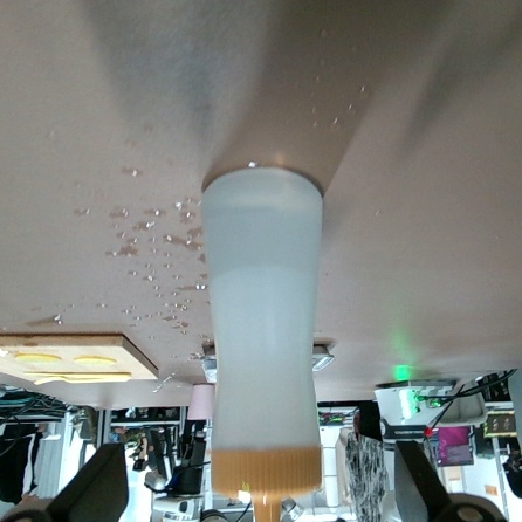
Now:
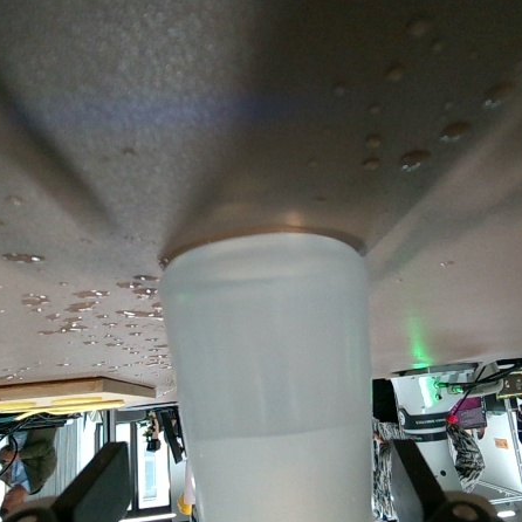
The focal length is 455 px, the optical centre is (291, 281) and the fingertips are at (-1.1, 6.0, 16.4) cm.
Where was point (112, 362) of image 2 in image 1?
[138, 309]
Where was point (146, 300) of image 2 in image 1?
[185, 225]
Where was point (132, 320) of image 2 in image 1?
[170, 247]
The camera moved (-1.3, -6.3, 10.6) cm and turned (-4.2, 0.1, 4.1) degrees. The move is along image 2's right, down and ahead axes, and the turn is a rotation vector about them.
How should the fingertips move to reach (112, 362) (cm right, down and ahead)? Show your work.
Match in image 1: (138, 309)
Lens distortion: small
Corrected for the turn = (138, 309) rotated by (4.2, -0.1, -4.1) degrees = (139, 287)
Shift in y = 287 − 362 = -75 px
Pixels from centre = 287 − 281 = 6 px
Depth = (focal length × move down − pixels from centre × move ahead) / shift = (455 × (-6.3) − 6 × 10.6) / (-75) = (-2866.5 − 63.6) / (-75) = -2930.1 / (-75) = 39.1 cm
Right of the camera = (x − centre x) × depth / focal length = (112 − 291) × 39.1 / 455 = -15.4 cm
Down from the camera = (y − centre y) × depth / focal length = (362 − 281) × 39.1 / 455 = 7.0 cm
Offset = (right, down, depth) − fingertips = (-15.4, 7.0, 39.1) − (-1.1, 6.0, 16.4) = (-14.3, 1.0, 22.7) cm
Would closing now pinch that exact spot? no
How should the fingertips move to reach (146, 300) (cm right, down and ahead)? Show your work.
Match in image 1: (185, 225)
Lens distortion: small
Corrected for the turn = (185, 225) rotated by (4.2, -0.1, -4.1) degrees = (178, 199)
Shift in y = 199 − 300 = -101 px
Pixels from centre = 199 − 281 = -82 px
Depth = (focal length × move down − pixels from centre × move ahead) / shift = (455 × (-6.3) − (-82) × 10.6) / (-101) = (-2866.5 − (-869.2)) / (-101) = -1997.3 / (-101) = 19.8 cm
Right of the camera = (x − centre x) × depth / focal length = (146 − 291) × 19.8 / 455 = -6.3 cm
Down from the camera = (y − centre y) × depth / focal length = (300 − 281) × 19.8 / 455 = 0.8 cm
Offset = (right, down, depth) − fingertips = (-6.3, 0.8, 19.8) − (-1.1, 6.0, 16.4) = (-5.2, -5.2, 3.4) cm
Would closing now pinch that exact spot? no
